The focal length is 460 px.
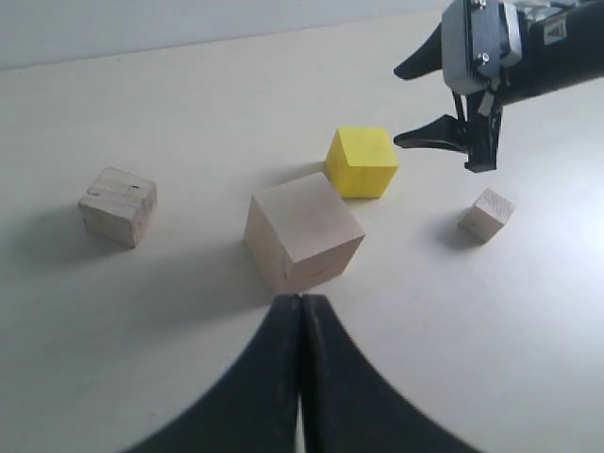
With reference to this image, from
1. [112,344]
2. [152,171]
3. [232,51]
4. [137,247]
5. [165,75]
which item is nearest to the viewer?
[112,344]

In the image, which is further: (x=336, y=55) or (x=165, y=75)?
(x=336, y=55)

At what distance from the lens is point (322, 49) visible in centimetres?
71.8

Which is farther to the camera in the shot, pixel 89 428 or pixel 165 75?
pixel 165 75

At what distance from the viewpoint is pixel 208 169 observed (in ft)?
1.749

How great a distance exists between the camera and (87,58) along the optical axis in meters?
0.601

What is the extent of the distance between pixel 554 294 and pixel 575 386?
101 mm

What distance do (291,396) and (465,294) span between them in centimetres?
46.9

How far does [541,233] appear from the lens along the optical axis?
0.578 m

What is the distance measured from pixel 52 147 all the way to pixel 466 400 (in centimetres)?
49.3

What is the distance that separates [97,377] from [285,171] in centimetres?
29.1

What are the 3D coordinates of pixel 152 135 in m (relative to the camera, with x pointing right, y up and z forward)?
(-0.173, 0.082, 0.547)

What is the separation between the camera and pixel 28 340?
0.389 m

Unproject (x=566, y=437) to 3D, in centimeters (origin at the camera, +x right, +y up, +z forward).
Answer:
(24.6, -21.4, 43.2)

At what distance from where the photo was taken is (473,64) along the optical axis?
1.083 ft

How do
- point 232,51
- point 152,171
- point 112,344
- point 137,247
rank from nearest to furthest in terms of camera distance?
point 112,344, point 137,247, point 152,171, point 232,51

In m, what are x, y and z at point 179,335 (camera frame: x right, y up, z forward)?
(-0.107, -0.116, 0.416)

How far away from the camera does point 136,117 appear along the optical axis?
0.558m

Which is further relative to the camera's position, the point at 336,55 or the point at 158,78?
the point at 336,55

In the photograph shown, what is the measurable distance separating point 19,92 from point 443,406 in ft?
1.854

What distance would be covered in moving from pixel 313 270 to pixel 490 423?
210mm

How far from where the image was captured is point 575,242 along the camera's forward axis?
58.1 cm

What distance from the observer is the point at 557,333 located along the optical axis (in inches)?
19.54
